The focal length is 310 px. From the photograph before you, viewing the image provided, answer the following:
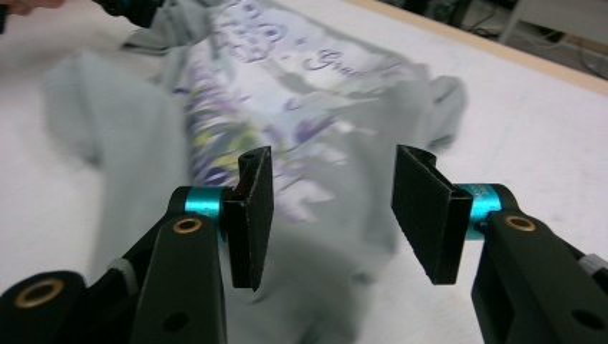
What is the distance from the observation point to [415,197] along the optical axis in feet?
0.292

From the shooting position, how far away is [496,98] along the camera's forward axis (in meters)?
0.299

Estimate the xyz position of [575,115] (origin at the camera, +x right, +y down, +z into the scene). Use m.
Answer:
(0.254, -0.053, 0.289)

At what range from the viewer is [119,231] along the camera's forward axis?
174 mm

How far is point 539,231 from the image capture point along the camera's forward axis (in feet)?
0.214

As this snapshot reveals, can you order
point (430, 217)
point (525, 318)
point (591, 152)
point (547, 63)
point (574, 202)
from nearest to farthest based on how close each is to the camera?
point (525, 318) < point (430, 217) < point (574, 202) < point (591, 152) < point (547, 63)

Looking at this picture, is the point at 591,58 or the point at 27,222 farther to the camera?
the point at 591,58

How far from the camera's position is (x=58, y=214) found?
0.615 ft

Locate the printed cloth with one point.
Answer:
[301, 128]

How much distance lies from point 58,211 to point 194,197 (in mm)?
165

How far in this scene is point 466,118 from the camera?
0.276m

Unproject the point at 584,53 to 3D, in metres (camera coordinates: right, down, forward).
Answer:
(1.659, -0.698, 1.834)

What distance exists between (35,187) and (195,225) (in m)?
0.198

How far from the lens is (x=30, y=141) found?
22.6 centimetres

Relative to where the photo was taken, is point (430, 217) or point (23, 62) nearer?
point (430, 217)

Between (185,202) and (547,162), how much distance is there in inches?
10.92

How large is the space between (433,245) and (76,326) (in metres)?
0.076

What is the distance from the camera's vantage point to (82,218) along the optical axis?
18.7 cm
